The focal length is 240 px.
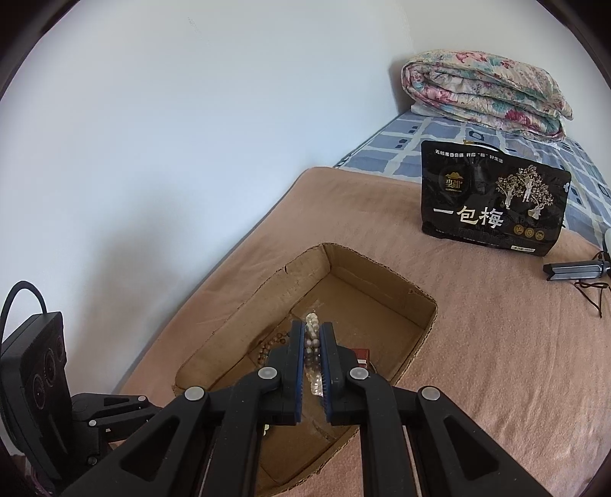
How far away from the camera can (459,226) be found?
28.8cm

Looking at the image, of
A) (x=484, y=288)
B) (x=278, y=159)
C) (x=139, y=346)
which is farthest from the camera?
(x=278, y=159)

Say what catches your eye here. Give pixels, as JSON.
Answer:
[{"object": "white pearl necklace", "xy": [311, 344]}, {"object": "folded floral quilt", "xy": [485, 91]}]

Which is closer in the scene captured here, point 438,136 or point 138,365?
point 138,365

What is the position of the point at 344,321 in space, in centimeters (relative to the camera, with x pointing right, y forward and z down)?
(4.5, 27.5, 6.7)

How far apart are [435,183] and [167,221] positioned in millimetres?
409

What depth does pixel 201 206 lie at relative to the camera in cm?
37.1

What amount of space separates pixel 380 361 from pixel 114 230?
40.3 cm

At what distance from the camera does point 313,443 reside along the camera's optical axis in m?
0.19

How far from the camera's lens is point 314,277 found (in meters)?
0.31

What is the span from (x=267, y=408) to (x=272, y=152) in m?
0.47

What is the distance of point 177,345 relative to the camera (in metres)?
0.32

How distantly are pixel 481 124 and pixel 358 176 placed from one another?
68.4 centimetres

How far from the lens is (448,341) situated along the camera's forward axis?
8.86 inches

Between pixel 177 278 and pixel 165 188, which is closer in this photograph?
pixel 165 188

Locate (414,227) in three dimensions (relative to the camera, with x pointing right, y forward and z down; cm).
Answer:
(17.4, 35.1, -6.1)

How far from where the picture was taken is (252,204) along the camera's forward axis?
1.484ft

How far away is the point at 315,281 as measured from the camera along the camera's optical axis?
1.040 feet
